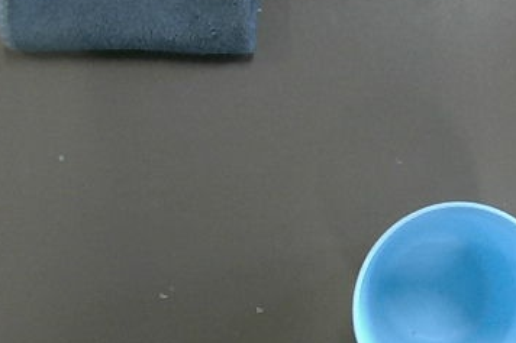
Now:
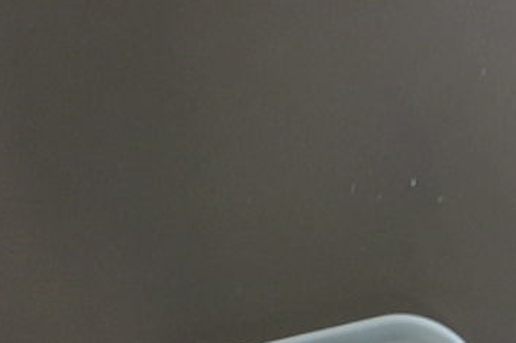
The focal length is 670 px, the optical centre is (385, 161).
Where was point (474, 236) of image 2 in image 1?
out of view
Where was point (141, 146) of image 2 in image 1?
out of view
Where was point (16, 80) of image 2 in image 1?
out of view
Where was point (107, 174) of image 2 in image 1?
out of view
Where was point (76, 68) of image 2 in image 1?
out of view
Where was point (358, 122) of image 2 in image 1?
out of view
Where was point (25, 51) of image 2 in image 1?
out of view
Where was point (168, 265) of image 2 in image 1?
out of view
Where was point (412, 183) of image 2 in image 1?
out of view
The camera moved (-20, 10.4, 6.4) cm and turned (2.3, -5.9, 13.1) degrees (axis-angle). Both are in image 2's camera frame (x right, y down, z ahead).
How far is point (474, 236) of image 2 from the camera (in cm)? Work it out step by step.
In image 1: out of view, so can't triangulate
Depth by eye ≈ 27.1 cm
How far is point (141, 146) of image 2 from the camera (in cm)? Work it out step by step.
In image 1: out of view, so can't triangulate
Depth by eye ≈ 29.2 cm
